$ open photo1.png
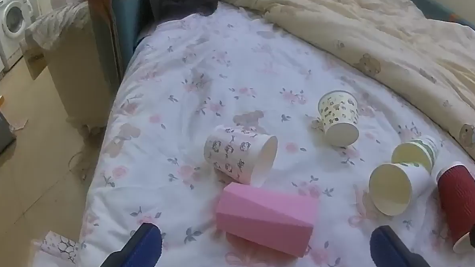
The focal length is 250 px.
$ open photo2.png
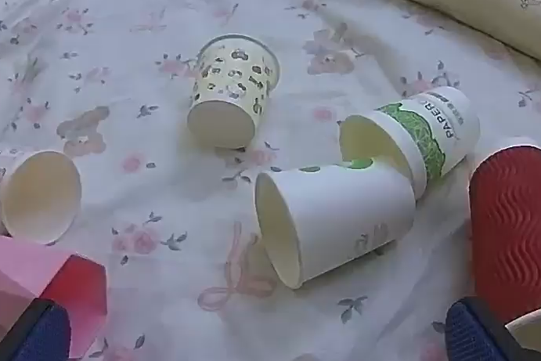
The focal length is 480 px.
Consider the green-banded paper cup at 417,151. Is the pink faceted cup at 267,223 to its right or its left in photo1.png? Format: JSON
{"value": "left"}
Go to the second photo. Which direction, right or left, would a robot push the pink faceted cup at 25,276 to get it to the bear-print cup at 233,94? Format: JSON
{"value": "right"}
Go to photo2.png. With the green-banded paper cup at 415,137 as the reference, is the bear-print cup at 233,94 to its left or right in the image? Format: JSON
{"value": "left"}
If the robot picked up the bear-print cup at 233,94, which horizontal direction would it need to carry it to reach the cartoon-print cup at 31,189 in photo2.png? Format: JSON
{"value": "left"}
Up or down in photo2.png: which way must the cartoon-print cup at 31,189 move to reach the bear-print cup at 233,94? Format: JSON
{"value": "up"}
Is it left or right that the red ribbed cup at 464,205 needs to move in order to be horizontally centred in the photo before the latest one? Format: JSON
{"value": "left"}
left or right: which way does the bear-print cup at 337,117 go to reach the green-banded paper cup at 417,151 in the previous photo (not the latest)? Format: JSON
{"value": "right"}
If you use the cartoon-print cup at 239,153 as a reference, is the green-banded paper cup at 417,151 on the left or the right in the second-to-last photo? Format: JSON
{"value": "right"}
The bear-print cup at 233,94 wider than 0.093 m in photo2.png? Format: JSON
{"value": false}
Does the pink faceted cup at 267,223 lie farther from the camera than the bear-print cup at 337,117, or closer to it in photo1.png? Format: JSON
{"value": "closer"}
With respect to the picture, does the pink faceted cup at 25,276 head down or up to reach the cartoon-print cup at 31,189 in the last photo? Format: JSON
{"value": "up"}
